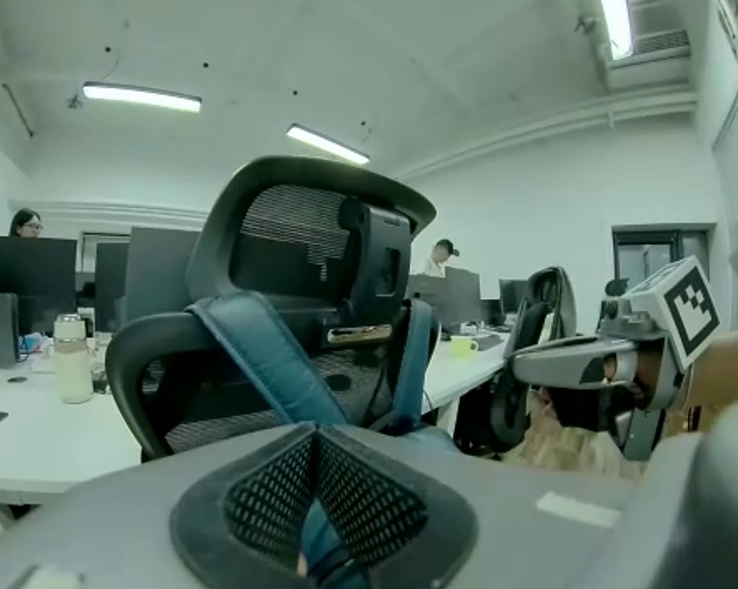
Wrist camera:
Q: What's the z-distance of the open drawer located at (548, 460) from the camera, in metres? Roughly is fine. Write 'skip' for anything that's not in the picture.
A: skip
Q: The spot at (515, 235) and the spot at (257, 180): which one is nearer to the camera?
A: the spot at (257, 180)
Q: At what distance from the camera does the spot at (473, 128) appear, in metres? Roughly is fine.
A: 2.8 m
Q: Is a chair in the frame? Return a boolean.
A: true
